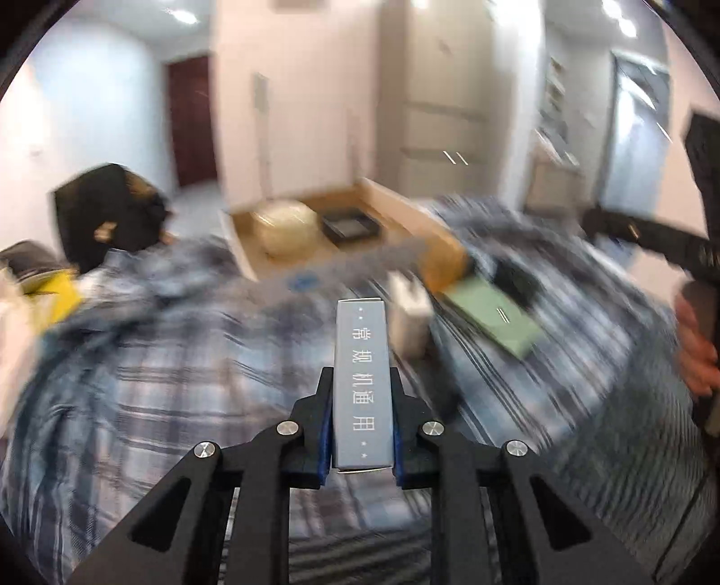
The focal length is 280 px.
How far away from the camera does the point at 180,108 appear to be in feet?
8.492

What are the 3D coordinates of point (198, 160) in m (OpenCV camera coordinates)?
(-2.389, -2.131, 3.195)

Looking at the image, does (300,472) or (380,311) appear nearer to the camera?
(300,472)

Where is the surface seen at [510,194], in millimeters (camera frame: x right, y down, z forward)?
(1027, -746, 1574)

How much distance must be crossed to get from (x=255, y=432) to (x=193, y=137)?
14.529ft

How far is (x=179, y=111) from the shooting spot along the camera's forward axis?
8.571 ft

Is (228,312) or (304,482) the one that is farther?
(228,312)

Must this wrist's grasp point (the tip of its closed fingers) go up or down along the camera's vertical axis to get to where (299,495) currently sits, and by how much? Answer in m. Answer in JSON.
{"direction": "down", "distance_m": 0.078}

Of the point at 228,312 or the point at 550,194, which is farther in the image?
the point at 550,194

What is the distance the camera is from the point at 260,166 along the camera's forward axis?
143.1cm

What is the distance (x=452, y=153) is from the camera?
1233mm

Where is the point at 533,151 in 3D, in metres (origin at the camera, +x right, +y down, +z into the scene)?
(1.187, -1.037, 1.399)

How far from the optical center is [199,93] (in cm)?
255.9

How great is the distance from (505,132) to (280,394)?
189.4 centimetres

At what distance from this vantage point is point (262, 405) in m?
0.171

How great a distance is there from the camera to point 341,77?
1222mm

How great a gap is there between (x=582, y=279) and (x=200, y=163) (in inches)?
176.41

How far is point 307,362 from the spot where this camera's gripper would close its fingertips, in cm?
9.4

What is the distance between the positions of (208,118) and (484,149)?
12.253ft

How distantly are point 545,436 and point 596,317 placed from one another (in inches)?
8.56

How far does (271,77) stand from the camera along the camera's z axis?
1.110 meters

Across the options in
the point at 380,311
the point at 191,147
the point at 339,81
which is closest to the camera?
the point at 380,311

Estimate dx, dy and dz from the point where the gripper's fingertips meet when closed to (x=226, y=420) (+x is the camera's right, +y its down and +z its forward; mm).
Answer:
(-94, 48, 37)

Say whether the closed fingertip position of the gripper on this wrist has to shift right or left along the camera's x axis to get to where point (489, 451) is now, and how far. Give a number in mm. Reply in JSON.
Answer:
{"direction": "right", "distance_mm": 38}

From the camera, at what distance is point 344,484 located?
13.9 cm

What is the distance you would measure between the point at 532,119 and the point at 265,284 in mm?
1973

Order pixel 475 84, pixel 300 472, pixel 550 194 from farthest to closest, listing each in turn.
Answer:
pixel 550 194
pixel 475 84
pixel 300 472
